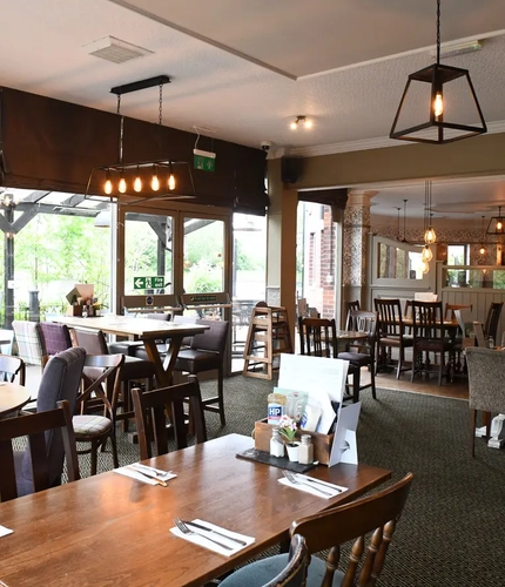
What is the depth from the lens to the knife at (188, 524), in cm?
151.5
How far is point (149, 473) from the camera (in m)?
1.924
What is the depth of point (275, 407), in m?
2.150
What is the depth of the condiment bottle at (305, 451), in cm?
202.3
